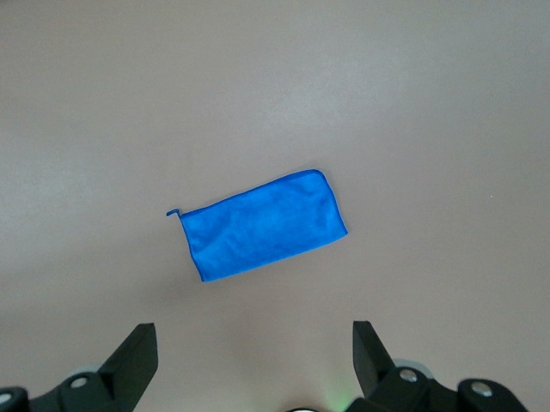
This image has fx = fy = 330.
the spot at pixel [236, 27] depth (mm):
594
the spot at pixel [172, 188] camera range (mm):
649
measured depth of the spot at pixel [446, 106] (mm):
606
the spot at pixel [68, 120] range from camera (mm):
630
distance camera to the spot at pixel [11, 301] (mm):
693
